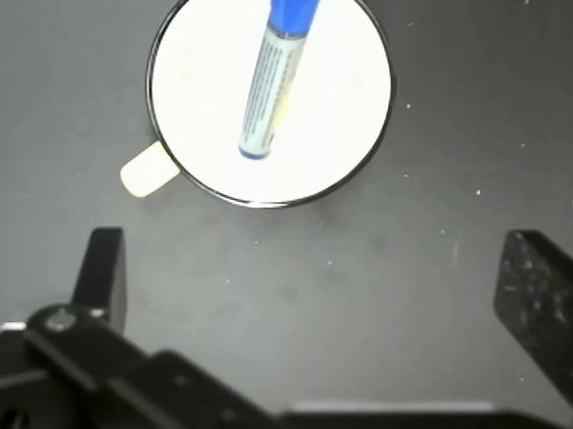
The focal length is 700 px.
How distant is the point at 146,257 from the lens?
37.4 cm

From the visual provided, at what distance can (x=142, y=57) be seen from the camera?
0.347 metres

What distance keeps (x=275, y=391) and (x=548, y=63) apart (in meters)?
0.219

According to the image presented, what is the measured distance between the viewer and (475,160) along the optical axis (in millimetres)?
363

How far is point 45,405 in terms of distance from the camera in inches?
4.42

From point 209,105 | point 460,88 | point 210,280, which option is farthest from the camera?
point 210,280

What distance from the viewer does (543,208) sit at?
0.369 metres

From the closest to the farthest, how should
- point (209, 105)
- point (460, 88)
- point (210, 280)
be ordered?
1. point (209, 105)
2. point (460, 88)
3. point (210, 280)

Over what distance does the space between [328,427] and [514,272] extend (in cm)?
8.2

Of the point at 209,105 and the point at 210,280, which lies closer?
the point at 209,105

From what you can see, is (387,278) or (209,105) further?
(387,278)

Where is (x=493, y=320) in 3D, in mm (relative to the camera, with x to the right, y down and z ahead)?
(105, 54, 384)

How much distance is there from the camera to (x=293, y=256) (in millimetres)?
375

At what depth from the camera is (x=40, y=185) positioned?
363 mm

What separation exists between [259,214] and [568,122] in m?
0.157

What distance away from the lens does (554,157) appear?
1.191ft

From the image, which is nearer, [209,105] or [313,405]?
[209,105]

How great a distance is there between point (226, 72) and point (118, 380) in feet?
0.643

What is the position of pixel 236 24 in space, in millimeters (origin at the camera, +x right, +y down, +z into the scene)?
(-19, -74, 266)

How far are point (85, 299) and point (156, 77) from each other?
163 mm

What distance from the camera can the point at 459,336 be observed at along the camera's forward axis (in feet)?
1.267

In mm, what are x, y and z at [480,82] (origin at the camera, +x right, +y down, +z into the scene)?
(93, -65, 354)

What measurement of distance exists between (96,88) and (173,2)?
6.0 cm
